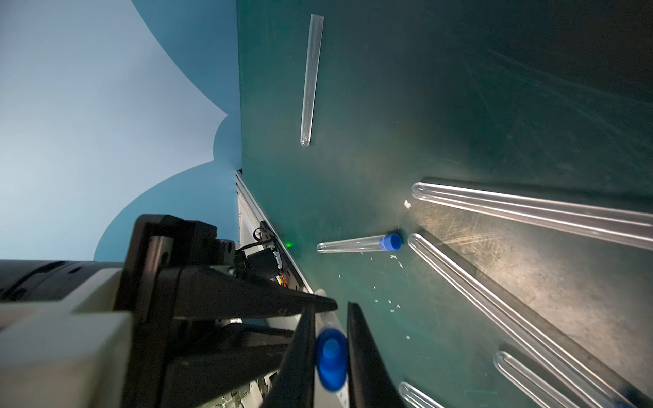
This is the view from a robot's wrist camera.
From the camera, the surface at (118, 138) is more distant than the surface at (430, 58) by 0.327 meters.
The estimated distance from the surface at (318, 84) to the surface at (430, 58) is 0.151 meters.
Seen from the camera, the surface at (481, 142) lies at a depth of 0.158 meters.
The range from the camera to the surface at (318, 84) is 0.291 meters.
